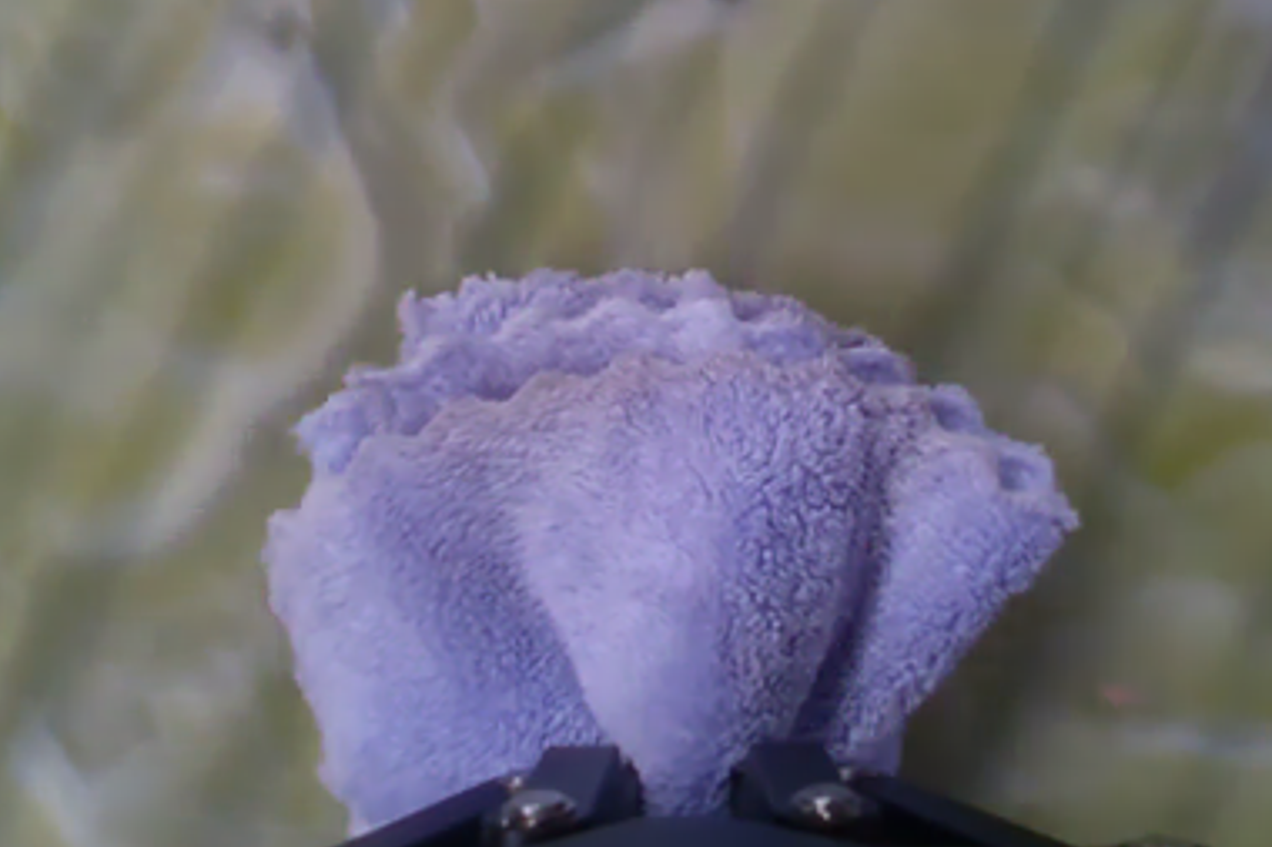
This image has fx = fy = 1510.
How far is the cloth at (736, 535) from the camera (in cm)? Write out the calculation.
True size: about 10.3 cm
Edge pixels: (266, 562), (1071, 516)
Apparent size = sqrt((1071 - 266)^2 + (562 - 516)^2) = 806 px
Distance = focal length * true size / apparent size = 1510 * 10.3 / 806 = 19.3 cm
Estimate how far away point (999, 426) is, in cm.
28.3
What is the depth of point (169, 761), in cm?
27.4
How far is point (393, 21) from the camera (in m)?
0.28
